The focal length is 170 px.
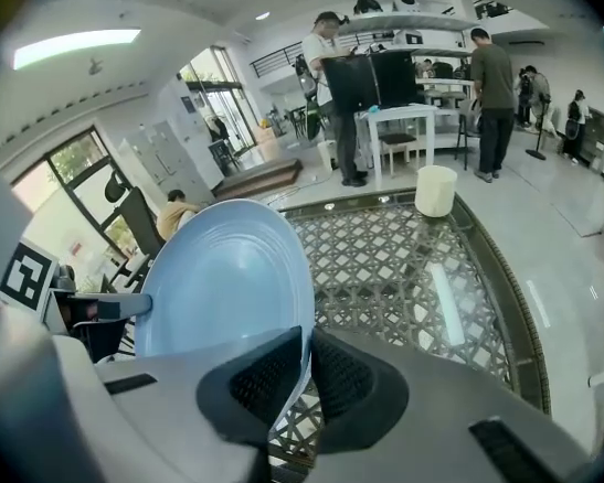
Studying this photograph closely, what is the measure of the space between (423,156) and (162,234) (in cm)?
346.8

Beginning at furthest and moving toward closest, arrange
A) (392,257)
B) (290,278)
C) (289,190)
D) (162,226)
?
(289,190)
(162,226)
(392,257)
(290,278)

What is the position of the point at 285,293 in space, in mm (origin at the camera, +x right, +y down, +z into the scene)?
(-15, 47, 144)

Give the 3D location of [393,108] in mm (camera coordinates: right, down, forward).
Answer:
(748, -1125, 1071)

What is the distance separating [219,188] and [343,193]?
2.568 metres

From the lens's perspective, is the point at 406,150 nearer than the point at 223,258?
No

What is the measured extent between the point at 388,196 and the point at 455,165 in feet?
6.741

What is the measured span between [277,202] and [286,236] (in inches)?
81.74

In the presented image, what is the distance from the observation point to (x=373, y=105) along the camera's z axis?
108.6cm

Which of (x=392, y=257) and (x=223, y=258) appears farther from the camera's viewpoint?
(x=392, y=257)

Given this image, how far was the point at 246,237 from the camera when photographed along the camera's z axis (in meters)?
0.175

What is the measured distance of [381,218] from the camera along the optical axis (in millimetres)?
380

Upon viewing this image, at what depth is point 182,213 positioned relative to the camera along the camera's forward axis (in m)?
1.818

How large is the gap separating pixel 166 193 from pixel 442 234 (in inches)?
123.56

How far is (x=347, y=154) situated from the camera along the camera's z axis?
5.082 ft

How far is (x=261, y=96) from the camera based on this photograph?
4913mm

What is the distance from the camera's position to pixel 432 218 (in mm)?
324

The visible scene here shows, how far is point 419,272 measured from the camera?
0.255 m

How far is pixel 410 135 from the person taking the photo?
1465 mm

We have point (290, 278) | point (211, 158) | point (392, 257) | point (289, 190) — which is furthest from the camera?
point (211, 158)

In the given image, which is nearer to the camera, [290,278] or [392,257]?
[290,278]

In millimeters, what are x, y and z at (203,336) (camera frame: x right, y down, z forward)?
(-109, 104, 153)

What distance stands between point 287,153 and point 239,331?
3.327 meters
